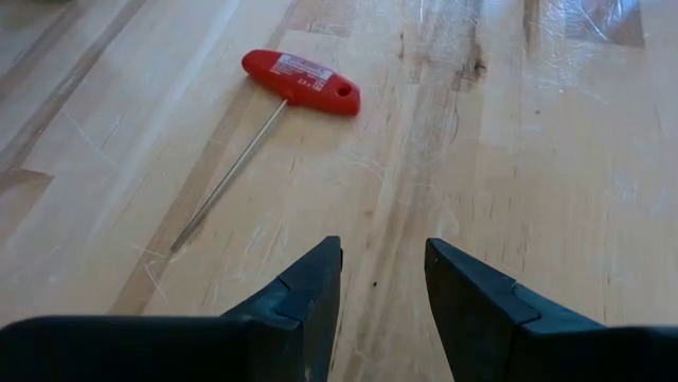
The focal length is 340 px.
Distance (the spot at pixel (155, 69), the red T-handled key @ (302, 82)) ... 4.3 inches.
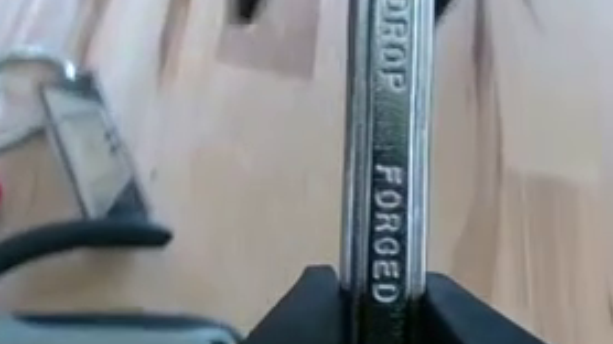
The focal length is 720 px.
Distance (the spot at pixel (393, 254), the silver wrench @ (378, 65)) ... 1.0 inches.
